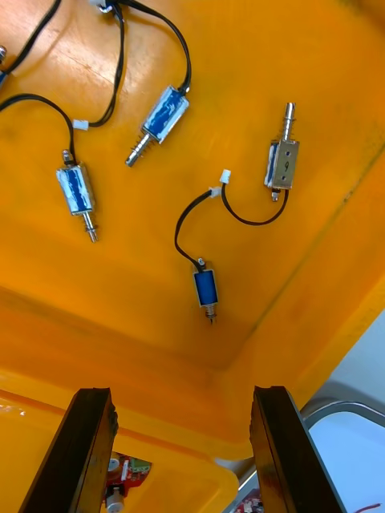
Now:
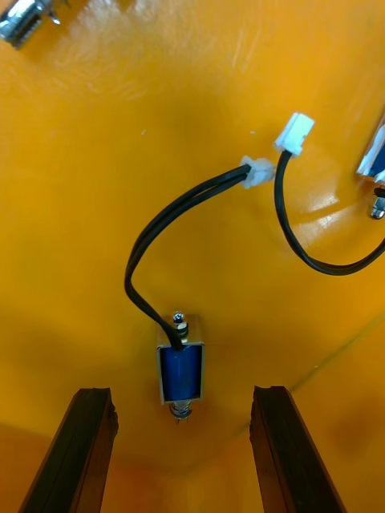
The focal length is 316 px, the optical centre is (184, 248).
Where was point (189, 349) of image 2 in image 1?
[207, 273]
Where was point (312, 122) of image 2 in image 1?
[230, 171]
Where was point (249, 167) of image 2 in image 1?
[211, 190]
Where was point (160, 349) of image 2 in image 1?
[194, 275]
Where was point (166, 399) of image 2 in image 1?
[201, 303]
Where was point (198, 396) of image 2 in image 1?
[216, 300]
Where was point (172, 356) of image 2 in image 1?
[200, 278]
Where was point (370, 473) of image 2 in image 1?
[303, 322]
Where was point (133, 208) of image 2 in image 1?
[173, 215]
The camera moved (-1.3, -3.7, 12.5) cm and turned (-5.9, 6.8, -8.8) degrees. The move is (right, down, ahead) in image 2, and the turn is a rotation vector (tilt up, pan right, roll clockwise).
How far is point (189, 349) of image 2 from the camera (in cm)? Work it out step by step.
Match in image 1: (207, 273)
Lens distortion: small
Without the rotation = (207, 273) rotated by (5.9, -6.8, 8.8) degrees = (168, 241)
Shift in y = 241 − 349 = -108 px
Pixels from centre = 241 − 248 = -7 px
Depth = (focal length × move down − pixels from centre × move ahead) ÷ shift = (316 × (-3.7) − (-7) × 12.5) ÷ (-108) = (-1169.2 − (-87.5)) ÷ (-108) = -1081.7 ÷ (-108) = 10.0 cm
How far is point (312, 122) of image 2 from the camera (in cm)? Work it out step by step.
Match in image 1: (230, 171)
Lens distortion: small
Without the rotation = (230, 171) rotated by (5.9, -6.8, 8.8) degrees = (207, 142)
Shift in x = 207 − 312 = -105 px
Pixels from centre = 207 − 184 = 23 px
Depth = (focal length × move right − pixels from centre × move ahead) ÷ shift = (316 × (-1.3) − 23 × 12.5) ÷ (-105) = (-410.8 − 287.5) ÷ (-105) = -698.3 ÷ (-105) = 6.7 cm
